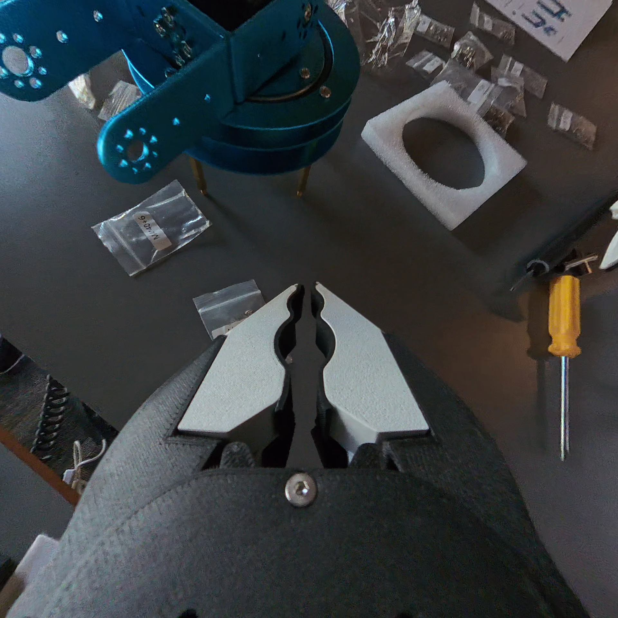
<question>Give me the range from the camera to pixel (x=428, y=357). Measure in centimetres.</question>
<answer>approximately 18.7 cm</answer>
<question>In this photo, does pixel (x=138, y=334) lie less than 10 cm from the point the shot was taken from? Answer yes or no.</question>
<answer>no</answer>
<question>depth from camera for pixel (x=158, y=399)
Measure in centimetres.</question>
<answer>approximately 7.3 cm</answer>
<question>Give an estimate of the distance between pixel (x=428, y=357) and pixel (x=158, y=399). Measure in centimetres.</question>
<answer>approximately 17.2 cm</answer>
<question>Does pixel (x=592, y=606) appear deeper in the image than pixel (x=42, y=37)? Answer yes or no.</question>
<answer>yes</answer>
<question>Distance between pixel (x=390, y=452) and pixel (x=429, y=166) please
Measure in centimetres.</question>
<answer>approximately 25.8 cm</answer>
